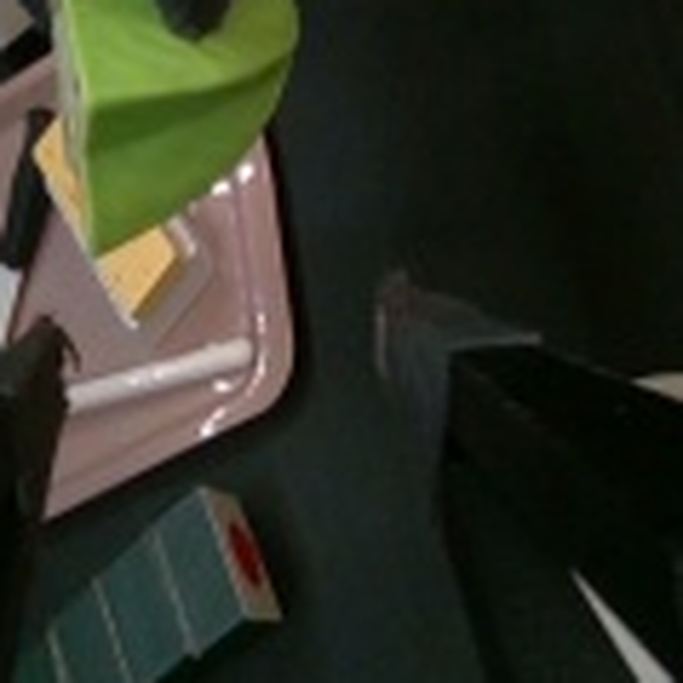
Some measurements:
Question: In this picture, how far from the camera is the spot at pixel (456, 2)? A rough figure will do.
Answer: 38 cm

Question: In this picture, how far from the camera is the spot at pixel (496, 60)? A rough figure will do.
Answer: 37 cm

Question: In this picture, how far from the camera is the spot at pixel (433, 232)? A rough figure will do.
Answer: 37 cm

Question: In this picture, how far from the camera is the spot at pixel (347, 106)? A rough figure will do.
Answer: 38 cm

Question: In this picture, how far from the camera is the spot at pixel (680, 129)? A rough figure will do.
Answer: 35 cm

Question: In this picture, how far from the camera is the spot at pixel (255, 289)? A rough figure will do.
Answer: 38 cm

